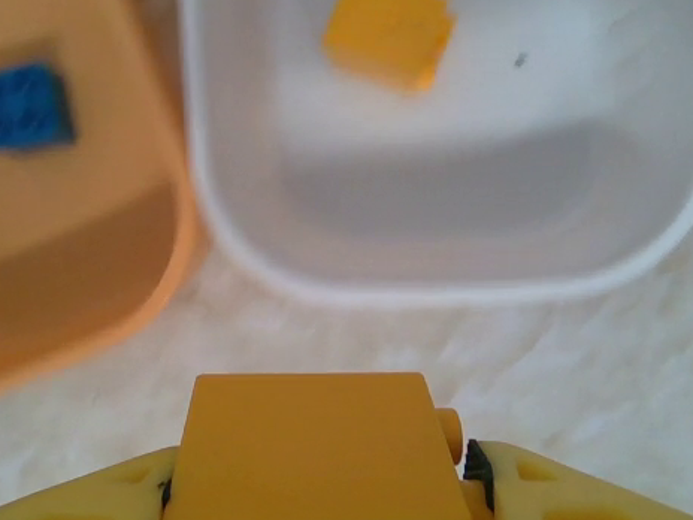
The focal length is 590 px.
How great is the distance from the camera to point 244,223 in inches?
7.79

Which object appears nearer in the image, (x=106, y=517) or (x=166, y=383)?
(x=106, y=517)

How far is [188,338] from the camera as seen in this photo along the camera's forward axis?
0.261 meters

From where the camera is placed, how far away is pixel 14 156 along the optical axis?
0.260 metres

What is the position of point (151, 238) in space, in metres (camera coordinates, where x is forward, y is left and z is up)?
(0.256, 0.086, 0.010)

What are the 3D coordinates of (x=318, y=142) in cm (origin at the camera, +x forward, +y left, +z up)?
(24.8, 1.2, 5.0)

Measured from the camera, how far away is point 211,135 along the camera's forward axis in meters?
0.192

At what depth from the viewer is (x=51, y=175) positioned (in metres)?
0.259

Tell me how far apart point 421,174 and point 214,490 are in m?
0.189

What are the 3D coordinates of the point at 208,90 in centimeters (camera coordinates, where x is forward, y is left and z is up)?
(19.2, 4.6, 5.6)

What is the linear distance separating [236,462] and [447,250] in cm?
18.0

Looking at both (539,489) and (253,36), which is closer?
(539,489)

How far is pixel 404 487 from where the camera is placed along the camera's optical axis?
0.078m

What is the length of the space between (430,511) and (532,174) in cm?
19.2

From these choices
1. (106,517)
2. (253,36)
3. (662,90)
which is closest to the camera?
(106,517)

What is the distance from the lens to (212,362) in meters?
0.261

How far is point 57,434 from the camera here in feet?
0.883

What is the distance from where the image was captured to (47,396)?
268mm

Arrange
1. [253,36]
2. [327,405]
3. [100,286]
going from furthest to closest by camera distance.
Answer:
1. [100,286]
2. [253,36]
3. [327,405]

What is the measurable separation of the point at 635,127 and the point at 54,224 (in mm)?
246

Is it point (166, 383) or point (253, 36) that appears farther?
point (166, 383)

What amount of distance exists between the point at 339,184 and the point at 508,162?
2.76 inches

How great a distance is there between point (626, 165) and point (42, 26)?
25.3 cm
